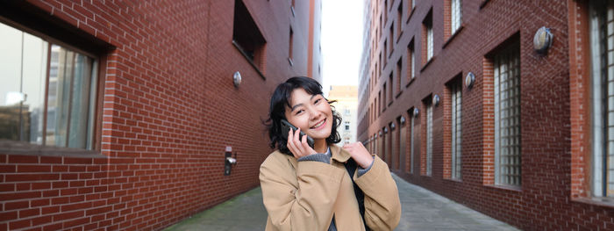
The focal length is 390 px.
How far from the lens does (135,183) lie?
4547 mm

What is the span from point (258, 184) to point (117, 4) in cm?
868

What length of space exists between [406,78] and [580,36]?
37.5 ft

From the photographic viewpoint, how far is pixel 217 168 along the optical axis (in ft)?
24.8

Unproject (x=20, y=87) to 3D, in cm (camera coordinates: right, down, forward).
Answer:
(-244, -24, 329)

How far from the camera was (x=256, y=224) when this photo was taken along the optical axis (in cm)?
598

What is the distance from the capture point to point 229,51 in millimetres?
8078

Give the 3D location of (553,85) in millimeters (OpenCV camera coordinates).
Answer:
(3326, -402, 5203)

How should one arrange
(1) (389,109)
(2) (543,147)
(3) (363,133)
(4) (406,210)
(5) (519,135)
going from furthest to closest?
(3) (363,133) → (1) (389,109) → (4) (406,210) → (5) (519,135) → (2) (543,147)

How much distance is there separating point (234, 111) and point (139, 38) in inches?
165

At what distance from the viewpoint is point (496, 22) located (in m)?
7.26

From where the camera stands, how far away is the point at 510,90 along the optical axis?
7.02m

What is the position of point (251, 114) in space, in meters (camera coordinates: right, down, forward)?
(-1.50, -0.02, 10.43)

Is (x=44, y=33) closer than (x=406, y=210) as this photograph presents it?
Yes

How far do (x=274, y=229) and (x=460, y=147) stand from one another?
27.7 feet

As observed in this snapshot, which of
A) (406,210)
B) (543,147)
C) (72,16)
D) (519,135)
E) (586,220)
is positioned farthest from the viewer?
(406,210)

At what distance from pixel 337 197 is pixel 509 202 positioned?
5730 mm

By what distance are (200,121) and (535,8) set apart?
5.58m

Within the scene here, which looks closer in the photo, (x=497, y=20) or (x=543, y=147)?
(x=543, y=147)

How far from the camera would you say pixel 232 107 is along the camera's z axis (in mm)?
8555

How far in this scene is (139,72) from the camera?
4.62 m

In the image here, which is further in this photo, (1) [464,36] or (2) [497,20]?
(1) [464,36]

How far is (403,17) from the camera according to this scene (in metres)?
17.6
